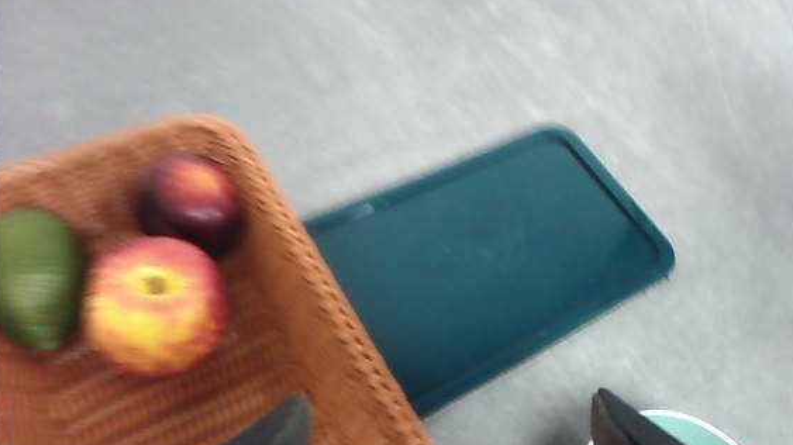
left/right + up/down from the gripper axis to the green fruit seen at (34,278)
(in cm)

Left 22.4 cm; down 6.0 cm

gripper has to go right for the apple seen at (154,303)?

No

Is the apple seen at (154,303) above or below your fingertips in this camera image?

Above

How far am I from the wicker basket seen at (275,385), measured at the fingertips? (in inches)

11.4 in

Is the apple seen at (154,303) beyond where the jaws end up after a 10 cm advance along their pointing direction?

Yes

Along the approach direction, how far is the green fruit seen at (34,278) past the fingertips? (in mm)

212 mm

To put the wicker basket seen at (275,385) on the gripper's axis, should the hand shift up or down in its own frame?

Down

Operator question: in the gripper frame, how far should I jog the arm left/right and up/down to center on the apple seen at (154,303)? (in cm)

Left 15.4 cm; down 6.7 cm

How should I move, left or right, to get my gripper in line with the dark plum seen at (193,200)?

Left

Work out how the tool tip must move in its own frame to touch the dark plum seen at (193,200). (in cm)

Left 15.2 cm; down 2.9 cm; forward 25.6 cm

